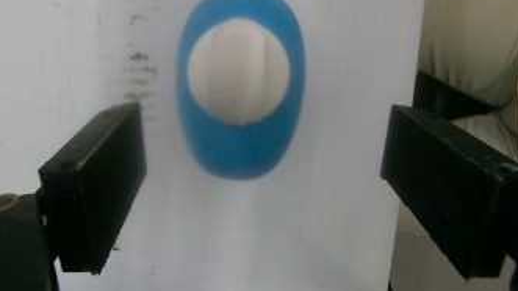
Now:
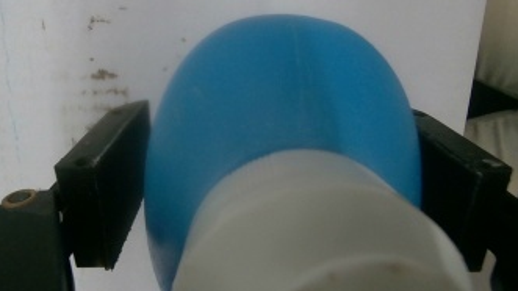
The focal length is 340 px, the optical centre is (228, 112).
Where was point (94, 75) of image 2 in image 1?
[132, 57]
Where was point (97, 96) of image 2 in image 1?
[134, 72]
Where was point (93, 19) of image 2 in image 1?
[134, 16]
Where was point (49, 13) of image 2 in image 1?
[103, 11]
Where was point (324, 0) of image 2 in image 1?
[301, 6]
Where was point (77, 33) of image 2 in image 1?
[122, 26]
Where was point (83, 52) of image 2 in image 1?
[125, 40]
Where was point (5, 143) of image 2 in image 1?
[63, 106]
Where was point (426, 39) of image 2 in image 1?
[378, 37]
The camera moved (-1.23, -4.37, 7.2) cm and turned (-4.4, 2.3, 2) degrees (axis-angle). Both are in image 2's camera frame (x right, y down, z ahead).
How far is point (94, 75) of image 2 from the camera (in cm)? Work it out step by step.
Same point in image 1: (132, 57)
Lens distortion: small
With the camera's turn undone = (132, 57) rotated by (4.4, -2.3, -2) degrees = (113, 33)
Parallax in y = 33 - 75 = -42 px
Pixels from centre = 33 - 112 = -79 px
Depth = (focal length * move down - pixels from centre * move ahead) / parallax = (340 * (-4.37) - (-79) * 7.2) / (-42) = (-1485.8 - (-568.8)) / (-42) = -917 / (-42) = 21.8 cm
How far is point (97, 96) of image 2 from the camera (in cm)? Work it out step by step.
Same point in image 1: (134, 72)
Lens distortion: small
With the camera's turn undone = (134, 72) rotated by (4.4, -2.3, -2) degrees = (116, 48)
Parallax in y = 48 - 96 = -48 px
Pixels from centre = 48 - 112 = -64 px
Depth = (focal length * move down - pixels from centre * move ahead) / parallax = (340 * (-4.37) - (-64) * 7.2) / (-48) = (-1485.8 - (-460.8)) / (-48) = -1025 / (-48) = 21.4 cm
